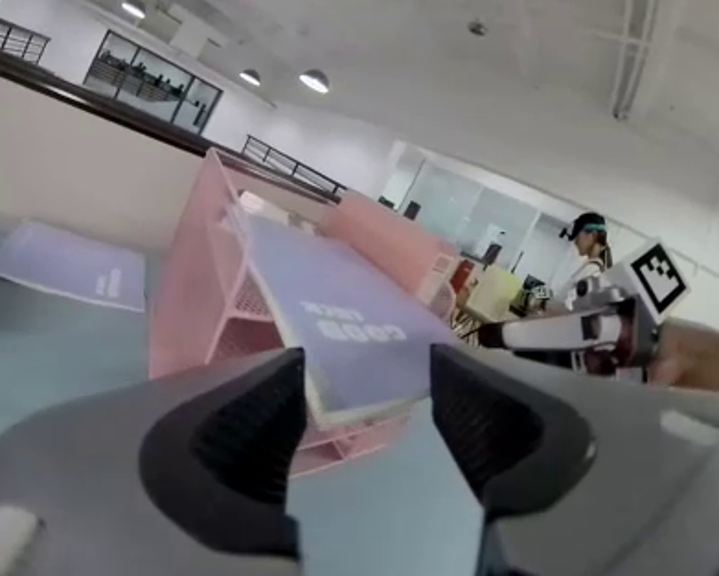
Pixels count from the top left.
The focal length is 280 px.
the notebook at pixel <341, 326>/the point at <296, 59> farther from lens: the point at <296, 59>
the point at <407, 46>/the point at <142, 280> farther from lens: the point at <407, 46>
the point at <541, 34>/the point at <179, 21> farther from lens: the point at <179, 21>
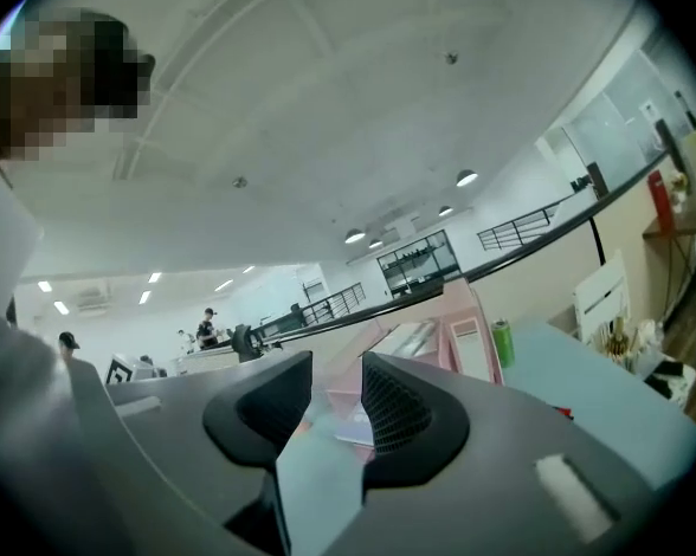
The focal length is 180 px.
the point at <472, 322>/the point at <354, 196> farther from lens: the point at <354, 196>
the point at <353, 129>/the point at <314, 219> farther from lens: the point at <314, 219>
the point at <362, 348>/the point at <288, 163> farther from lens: the point at <288, 163>
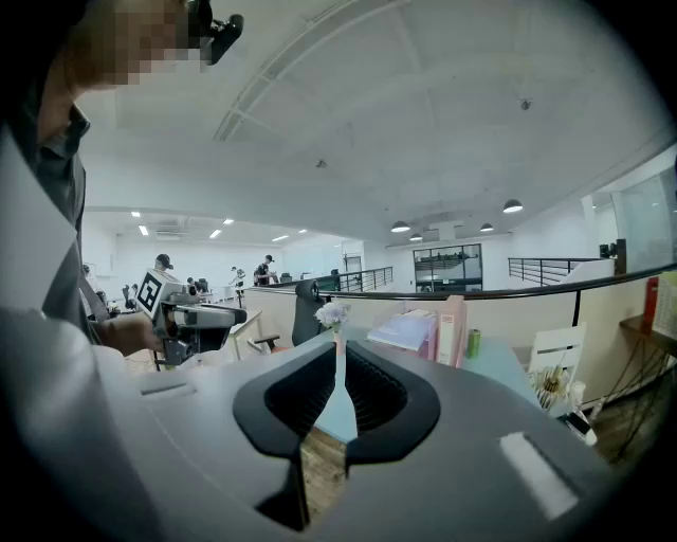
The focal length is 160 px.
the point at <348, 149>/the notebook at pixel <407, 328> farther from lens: the point at <348, 149>
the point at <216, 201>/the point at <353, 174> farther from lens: the point at <353, 174>
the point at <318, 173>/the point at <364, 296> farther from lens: the point at <318, 173>
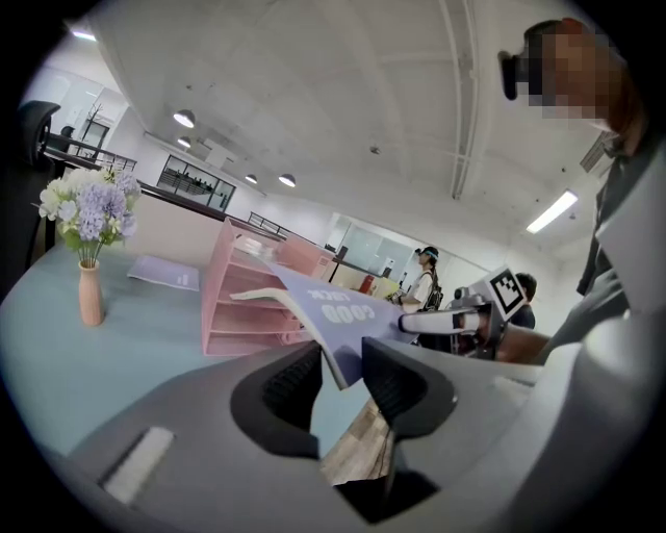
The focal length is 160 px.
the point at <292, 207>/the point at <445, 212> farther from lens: the point at <292, 207>
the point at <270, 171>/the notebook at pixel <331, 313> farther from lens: the point at <270, 171>
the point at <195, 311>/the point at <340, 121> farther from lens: the point at <340, 121>
